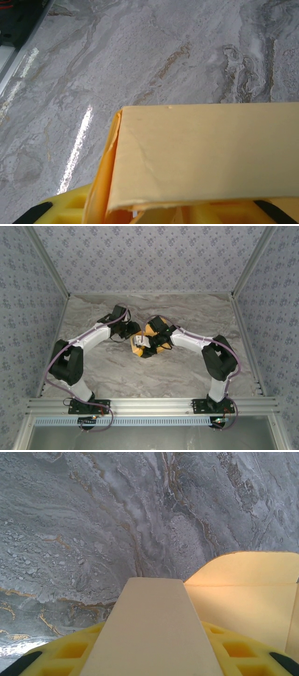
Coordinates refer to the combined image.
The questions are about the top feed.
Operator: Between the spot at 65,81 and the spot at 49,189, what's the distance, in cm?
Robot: The distance separating the spot at 65,81 and the spot at 49,189 is roughly 12.7 centimetres.
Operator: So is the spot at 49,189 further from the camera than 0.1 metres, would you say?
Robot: yes
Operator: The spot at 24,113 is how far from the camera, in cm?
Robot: The distance between the lens and the spot at 24,113 is 21.3 centimetres.
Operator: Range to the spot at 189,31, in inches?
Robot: Relative to the camera, the spot at 189,31 sits at a depth of 10.2 inches.
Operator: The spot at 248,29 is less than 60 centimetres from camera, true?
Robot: yes
